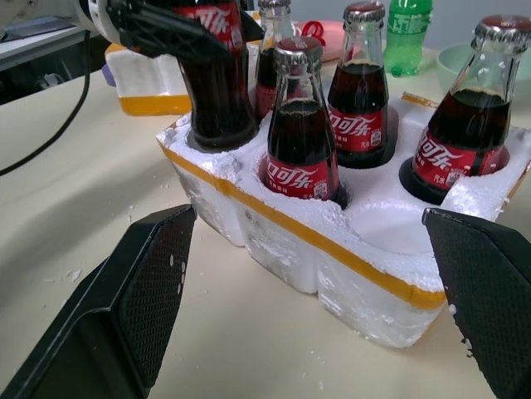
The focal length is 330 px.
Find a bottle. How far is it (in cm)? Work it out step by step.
Location: (358, 96)
Opposite edges: (332, 85), (386, 84)
Span in the image = sqrt((386 - 332)^2 + (85 - 84)^2) = 54 px
Real span ≈ 4.1 cm
Depth = focal length * real span / span in the image = 330 * 4.1 / 54 = 25.1 cm
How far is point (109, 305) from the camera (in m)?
0.057
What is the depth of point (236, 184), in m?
0.226
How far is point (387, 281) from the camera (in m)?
0.165
